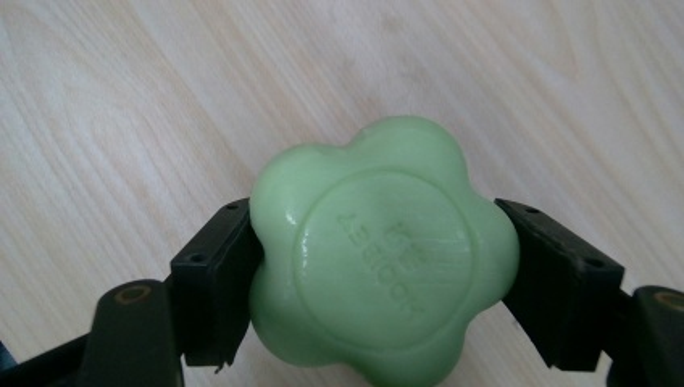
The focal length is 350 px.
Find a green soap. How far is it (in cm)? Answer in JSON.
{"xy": [391, 245], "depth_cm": 6.8}
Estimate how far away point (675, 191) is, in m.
0.15
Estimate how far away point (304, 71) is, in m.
0.14
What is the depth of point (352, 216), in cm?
6.8
